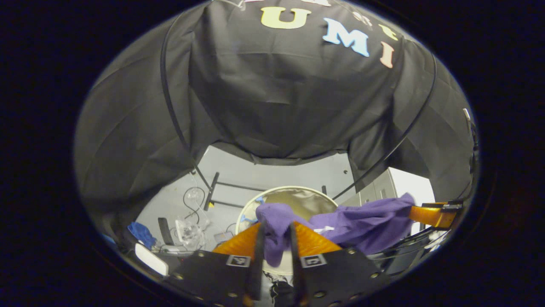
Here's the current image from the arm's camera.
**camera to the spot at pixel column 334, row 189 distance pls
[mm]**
About 989 mm.

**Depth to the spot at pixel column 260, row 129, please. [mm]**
It's roughly 963 mm from the lens.

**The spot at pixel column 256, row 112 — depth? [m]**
Depth: 0.860 m.

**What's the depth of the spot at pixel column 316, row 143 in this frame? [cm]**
The spot at pixel column 316, row 143 sits about 107.0 cm away.

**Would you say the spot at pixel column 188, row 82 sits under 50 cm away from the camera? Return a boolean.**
false

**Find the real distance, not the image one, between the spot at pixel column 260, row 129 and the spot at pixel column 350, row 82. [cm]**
About 75.8 cm.

